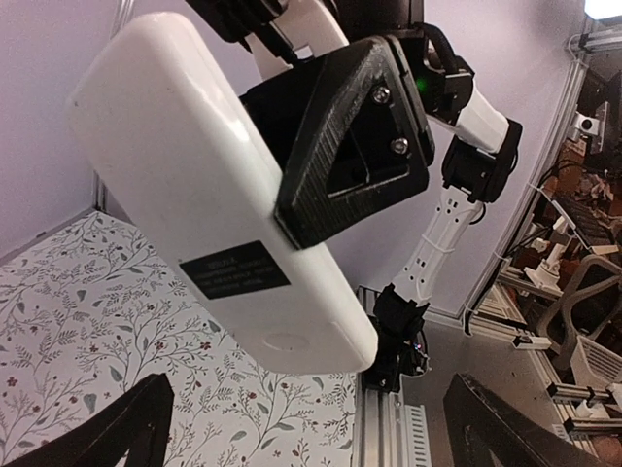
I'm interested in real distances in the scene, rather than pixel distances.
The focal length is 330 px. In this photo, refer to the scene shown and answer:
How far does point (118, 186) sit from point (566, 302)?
1857 millimetres

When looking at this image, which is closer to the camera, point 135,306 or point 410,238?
point 135,306

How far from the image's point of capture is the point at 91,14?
0.513 m

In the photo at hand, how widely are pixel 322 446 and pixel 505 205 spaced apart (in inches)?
24.45

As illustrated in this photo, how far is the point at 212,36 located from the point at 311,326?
0.712 metres

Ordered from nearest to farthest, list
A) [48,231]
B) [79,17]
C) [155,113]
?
[155,113]
[79,17]
[48,231]

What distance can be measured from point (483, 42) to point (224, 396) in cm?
79.9

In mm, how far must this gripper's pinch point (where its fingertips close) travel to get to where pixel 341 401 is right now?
440

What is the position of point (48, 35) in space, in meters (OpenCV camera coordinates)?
(-0.505, -0.374, 0.428)

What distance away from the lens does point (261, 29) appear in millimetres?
130

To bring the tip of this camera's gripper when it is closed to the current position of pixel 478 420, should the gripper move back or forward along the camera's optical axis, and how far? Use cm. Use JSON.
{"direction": "back", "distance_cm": 2.1}

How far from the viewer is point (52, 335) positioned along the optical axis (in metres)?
0.391

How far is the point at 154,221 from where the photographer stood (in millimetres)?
91

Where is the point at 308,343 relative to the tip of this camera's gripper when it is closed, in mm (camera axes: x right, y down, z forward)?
(0, -13, 17)

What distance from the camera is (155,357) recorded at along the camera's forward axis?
1.444 feet

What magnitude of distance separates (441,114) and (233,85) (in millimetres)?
542

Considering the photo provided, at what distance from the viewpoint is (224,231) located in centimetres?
8.6

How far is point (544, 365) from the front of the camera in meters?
0.672

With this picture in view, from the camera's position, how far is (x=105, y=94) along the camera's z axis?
0.070 metres

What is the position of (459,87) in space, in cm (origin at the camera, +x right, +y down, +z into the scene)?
(11.9, -11.1, 22.7)

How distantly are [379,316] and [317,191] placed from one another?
49.9 cm

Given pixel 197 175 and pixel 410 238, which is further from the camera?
pixel 410 238

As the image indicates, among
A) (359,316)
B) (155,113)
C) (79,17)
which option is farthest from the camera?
(79,17)

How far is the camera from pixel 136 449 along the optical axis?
75 millimetres

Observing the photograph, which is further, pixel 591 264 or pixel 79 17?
pixel 591 264

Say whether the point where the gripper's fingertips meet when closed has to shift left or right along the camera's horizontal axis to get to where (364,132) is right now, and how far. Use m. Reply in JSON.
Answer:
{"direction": "right", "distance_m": 0.021}

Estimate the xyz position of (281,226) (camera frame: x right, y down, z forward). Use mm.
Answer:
(-7, -1, 83)
